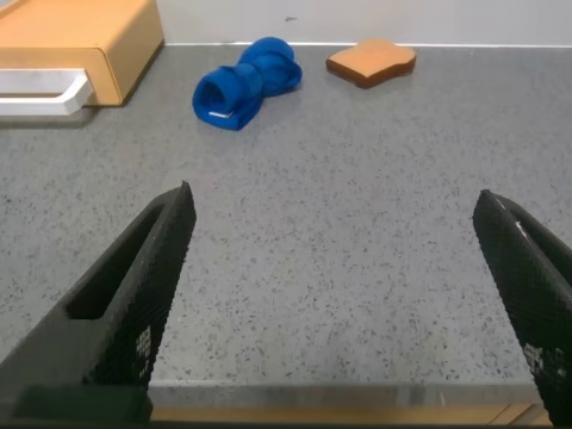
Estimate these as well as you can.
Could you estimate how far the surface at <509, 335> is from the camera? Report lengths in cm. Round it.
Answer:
About 27 cm.
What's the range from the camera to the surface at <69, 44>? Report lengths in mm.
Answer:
About 461 mm.
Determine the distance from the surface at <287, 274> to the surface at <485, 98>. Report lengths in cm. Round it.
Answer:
About 39 cm.
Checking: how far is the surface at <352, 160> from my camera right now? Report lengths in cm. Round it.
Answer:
About 42 cm.
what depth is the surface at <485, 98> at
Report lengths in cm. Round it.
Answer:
About 50 cm.
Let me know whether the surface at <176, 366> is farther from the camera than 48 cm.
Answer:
No.
